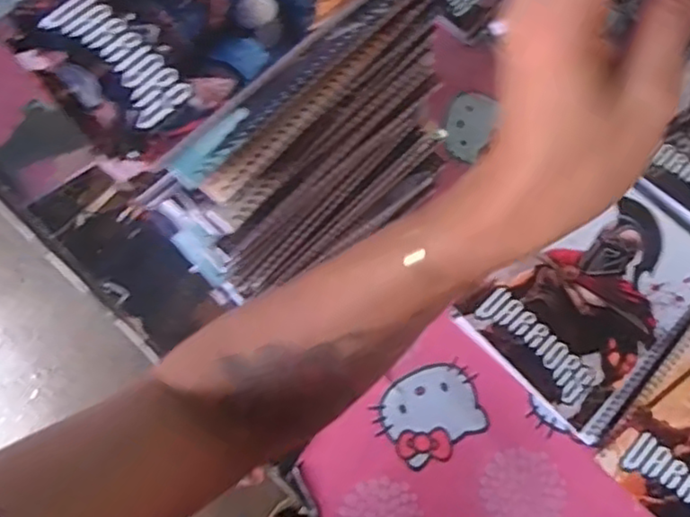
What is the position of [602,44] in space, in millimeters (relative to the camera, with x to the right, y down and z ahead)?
(88, -73, 206)

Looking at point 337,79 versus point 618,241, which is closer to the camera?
point 337,79

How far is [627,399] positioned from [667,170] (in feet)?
0.701

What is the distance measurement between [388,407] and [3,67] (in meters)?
0.558

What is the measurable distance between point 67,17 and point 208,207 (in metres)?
0.143

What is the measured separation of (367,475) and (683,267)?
0.323 m

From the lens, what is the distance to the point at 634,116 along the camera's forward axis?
0.216 meters

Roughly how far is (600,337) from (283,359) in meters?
0.327

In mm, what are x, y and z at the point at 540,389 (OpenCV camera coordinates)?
(166, 108, 549)

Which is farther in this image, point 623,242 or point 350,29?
point 623,242

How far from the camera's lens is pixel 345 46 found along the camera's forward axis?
1.235 ft

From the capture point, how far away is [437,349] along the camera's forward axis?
587mm

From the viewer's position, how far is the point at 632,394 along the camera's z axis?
20.89 inches

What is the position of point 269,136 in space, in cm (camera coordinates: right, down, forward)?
(-4.1, -7.1, 37.7)

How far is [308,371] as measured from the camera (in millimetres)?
332

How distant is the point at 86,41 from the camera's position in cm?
39.4

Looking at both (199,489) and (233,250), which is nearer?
(199,489)

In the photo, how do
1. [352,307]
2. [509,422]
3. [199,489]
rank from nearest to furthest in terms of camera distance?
[352,307], [199,489], [509,422]

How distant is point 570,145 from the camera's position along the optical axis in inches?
8.84

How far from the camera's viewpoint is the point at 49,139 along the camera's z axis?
0.699 metres

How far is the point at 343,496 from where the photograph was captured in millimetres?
565

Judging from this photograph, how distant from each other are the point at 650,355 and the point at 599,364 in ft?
0.148

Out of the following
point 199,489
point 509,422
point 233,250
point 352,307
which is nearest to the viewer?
point 352,307
